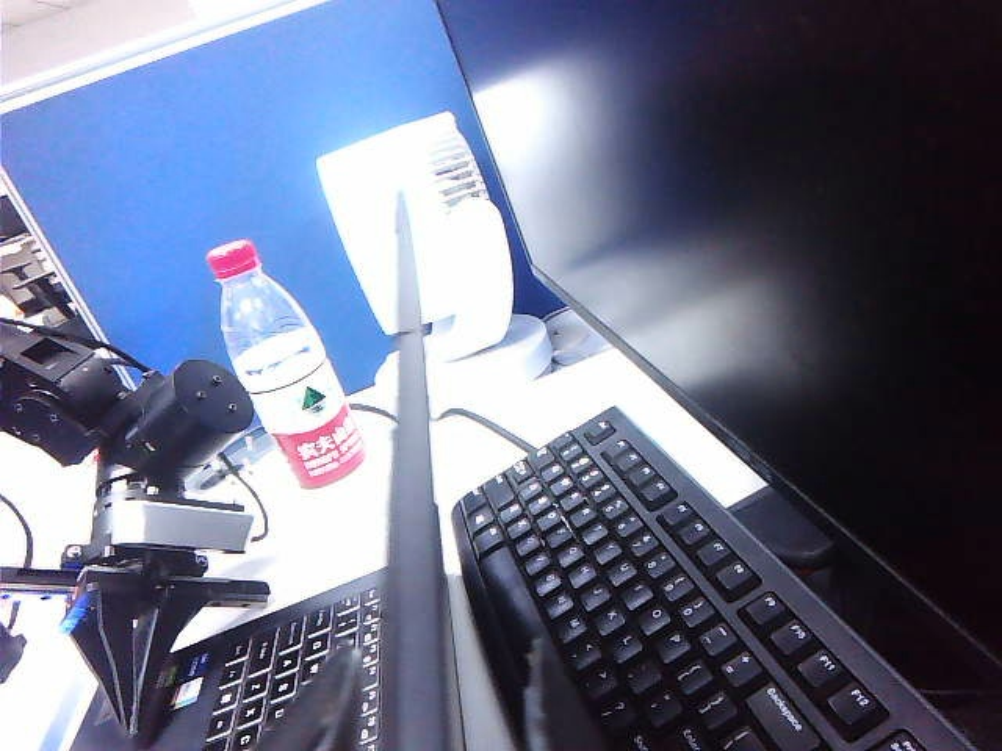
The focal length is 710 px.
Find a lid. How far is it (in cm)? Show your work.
Pixel: (230, 258)
Edges: (210, 266), (256, 250)
Size in pixels = sqrt((256 - 210)**2 + (266 - 250)**2) = 49 px
True size ~ 3.2 cm
Distance = focal length * true size / size in pixels = 710 * 3.2 / 49 = 46.4 cm
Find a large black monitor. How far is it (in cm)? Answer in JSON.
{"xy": [756, 186], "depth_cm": 17.8}
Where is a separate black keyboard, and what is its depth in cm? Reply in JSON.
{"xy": [691, 642], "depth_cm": 32.0}
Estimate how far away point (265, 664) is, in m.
0.43
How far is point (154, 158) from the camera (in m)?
0.75
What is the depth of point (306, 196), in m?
0.78
